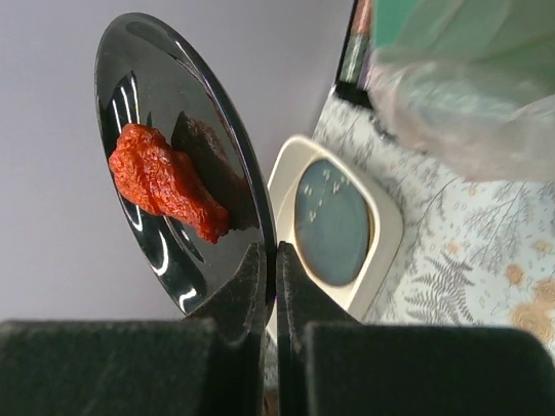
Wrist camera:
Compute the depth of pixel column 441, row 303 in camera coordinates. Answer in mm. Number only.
532
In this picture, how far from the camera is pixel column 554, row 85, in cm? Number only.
36.9
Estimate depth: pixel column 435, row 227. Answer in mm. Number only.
539
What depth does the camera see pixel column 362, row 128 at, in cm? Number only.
64.9
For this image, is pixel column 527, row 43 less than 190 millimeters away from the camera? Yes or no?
no
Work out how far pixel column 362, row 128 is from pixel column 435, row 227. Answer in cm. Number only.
20.4
